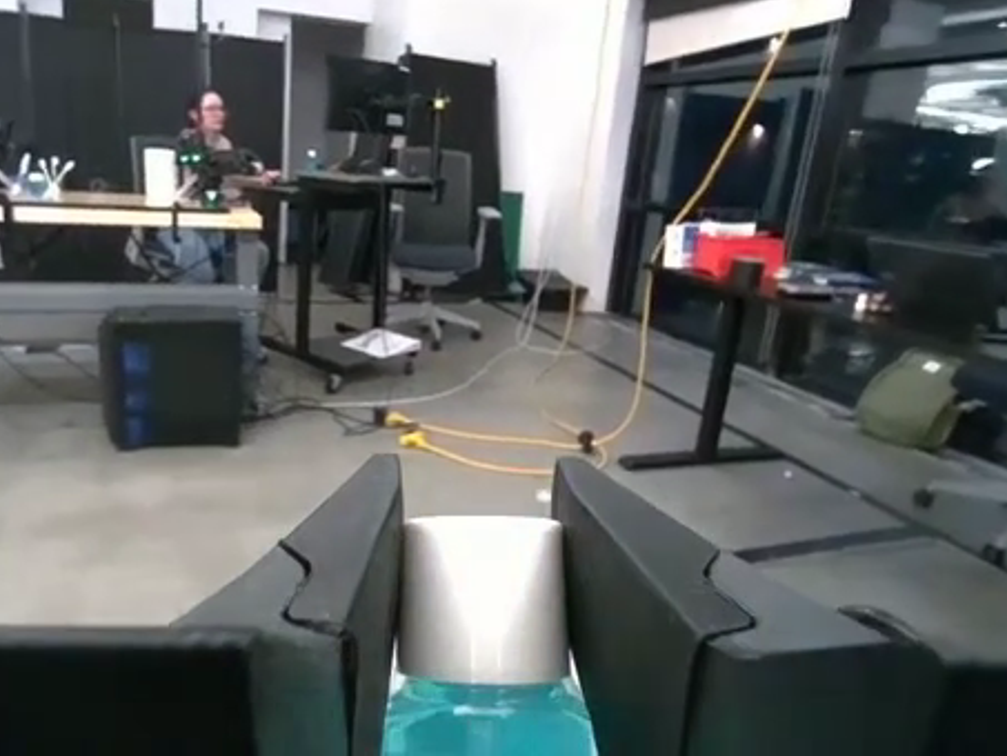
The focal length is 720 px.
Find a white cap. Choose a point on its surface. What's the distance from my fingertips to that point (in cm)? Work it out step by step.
Where the fingertips would meet: at (473, 488), depth ≈ 11.0 cm
White cap: at (481, 592), depth ≈ 8.7 cm
Ahead = object depth - fingertip depth = 8.7 - 11.0 = -2.3 cm
Right of the fingertips ≈ -0.1 cm
Down from the fingertips ≈ 0.9 cm
Straight-line distance = √(ahead² + right² + down²) = √((-2.3)² + (-0.1)² + 0.9²) = 2.5 cm
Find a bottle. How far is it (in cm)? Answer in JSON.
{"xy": [485, 701], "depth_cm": 8.5}
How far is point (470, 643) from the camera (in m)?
0.086
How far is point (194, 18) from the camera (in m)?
4.475
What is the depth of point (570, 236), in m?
5.234
